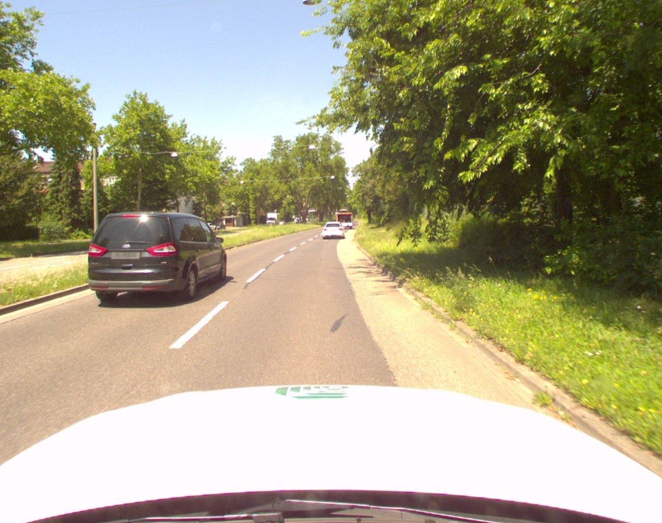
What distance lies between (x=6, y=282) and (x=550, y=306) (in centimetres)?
892

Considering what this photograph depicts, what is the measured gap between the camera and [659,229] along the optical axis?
28.0 ft

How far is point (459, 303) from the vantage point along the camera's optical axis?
21.6 feet

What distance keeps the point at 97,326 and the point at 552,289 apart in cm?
700

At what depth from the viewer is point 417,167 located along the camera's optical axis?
10.4 meters

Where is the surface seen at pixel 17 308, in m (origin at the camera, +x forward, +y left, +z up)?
(7.73, 5.48, -0.79)

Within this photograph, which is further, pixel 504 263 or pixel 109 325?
pixel 504 263

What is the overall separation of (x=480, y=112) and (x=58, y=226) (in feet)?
191

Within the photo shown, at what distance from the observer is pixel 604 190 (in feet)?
35.9

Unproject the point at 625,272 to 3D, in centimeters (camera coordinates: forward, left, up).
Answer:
(766, -469, -14)

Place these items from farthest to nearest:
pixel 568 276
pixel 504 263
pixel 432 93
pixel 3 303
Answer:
1. pixel 504 263
2. pixel 568 276
3. pixel 3 303
4. pixel 432 93

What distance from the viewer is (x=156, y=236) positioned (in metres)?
7.37

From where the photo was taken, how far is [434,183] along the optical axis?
10.2 meters

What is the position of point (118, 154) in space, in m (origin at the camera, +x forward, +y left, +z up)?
(40.78, 20.05, 9.86)

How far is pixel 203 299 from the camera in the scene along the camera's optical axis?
8999 mm

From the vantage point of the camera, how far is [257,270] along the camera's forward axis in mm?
14539

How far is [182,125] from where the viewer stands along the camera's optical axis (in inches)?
2042

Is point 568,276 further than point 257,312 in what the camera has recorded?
Yes

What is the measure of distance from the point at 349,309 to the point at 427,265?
3.89 metres

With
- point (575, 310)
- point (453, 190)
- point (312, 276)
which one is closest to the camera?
point (575, 310)

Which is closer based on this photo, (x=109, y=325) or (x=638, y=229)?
(x=109, y=325)

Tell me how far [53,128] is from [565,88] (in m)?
24.7

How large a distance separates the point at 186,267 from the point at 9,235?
43908 millimetres
